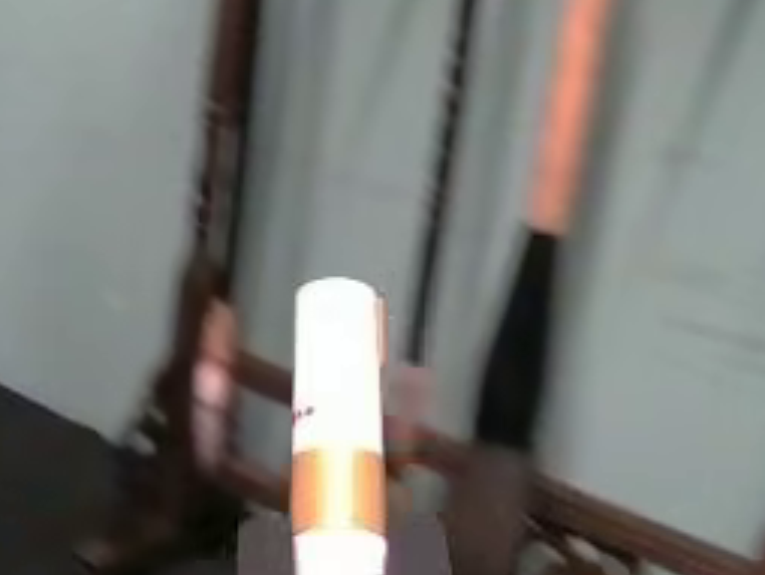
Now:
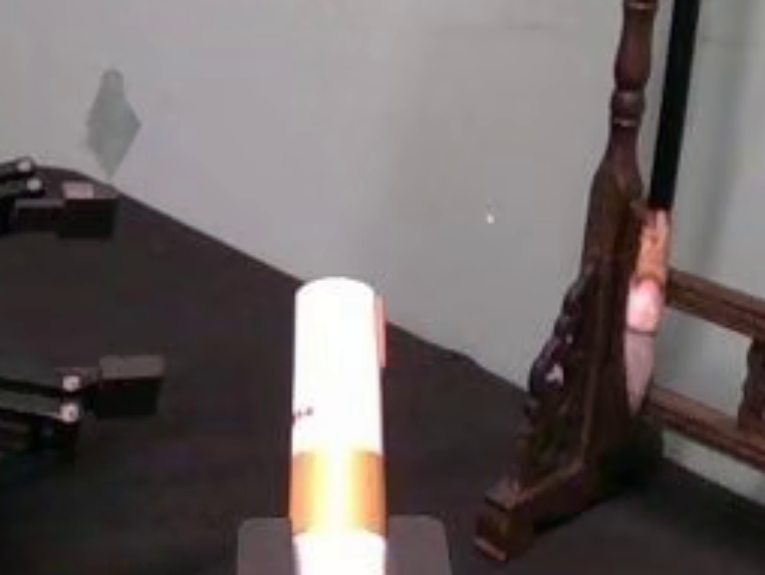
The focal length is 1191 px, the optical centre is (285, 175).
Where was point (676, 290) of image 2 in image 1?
[244, 370]
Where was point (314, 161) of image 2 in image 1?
out of view
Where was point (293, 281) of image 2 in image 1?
out of view
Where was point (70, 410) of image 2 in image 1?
out of view
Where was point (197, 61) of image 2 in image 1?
out of view
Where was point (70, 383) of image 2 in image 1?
out of view
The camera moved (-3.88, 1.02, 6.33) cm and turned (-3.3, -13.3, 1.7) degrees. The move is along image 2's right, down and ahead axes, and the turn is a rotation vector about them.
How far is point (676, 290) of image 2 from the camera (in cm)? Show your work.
Match in image 1: (244, 370)
Lens distortion: small
With the camera's turn undone = (244, 370) rotated by (3.3, 13.3, -1.7) degrees = (528, 300)
Disparity in x = 528 − 676 = -148 px
Pixels from centre = 528 − 285 = 243 px
Depth = (focal length × move right − pixels from centre × move ahead) / disparity = (1191 × (-3.88) − 243 × 6.33) / (-148) = (-4621.08 − 1538.19) / (-148) = -6159.27 / (-148) = 41.6 cm
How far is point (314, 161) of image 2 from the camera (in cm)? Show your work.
Match in image 1: out of view, so can't triangulate
Depth by eye ≈ 63.7 cm
